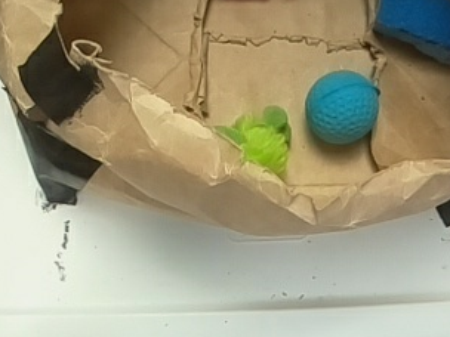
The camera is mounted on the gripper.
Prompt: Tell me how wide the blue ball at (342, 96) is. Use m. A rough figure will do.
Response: About 0.04m

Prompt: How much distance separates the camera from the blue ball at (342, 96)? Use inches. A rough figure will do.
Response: About 10in

